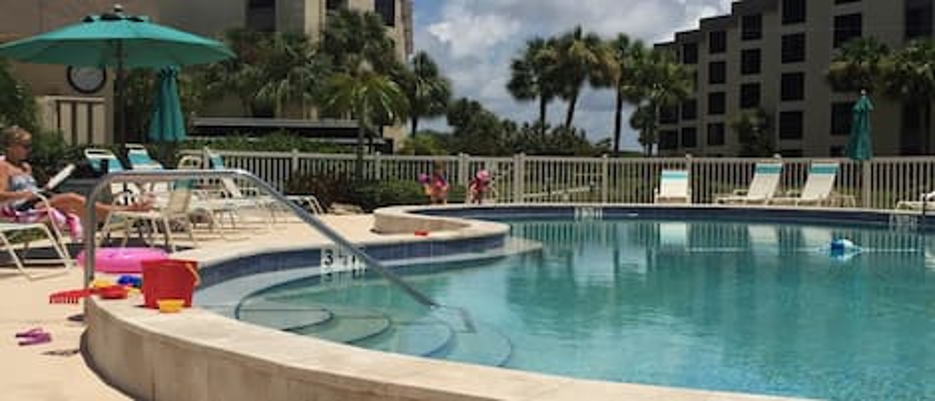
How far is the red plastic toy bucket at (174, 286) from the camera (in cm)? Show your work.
Opposite edges: (142, 284), (198, 284)
Actual span ≈ 24.7 cm
Span in pixels = 198 − 142 = 56 px
Focal length ≈ 1000 px
Depth = focal length × actual span / span in pixels = 1000 × 24.7 / 56 = 441.1 cm
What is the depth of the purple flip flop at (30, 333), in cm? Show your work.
Opposite edges: (14, 335), (45, 330)
Actual span ≈ 15.1 cm
Span in pixels = √((45 − 14)² + (335 − 330)²) = 31 px
Depth = focal length × actual span / span in pixels = 1000 × 15.1 / 31 = 487.1 cm
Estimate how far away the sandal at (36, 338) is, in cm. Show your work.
Opposite edges: (17, 340), (51, 336)
Actual span ≈ 16.4 cm
Span in pixels = √((51 − 17)² + (340 − 336)²) = 34 px
Depth = focal length × actual span / span in pixels = 1000 × 16.4 / 34 = 482.4 cm
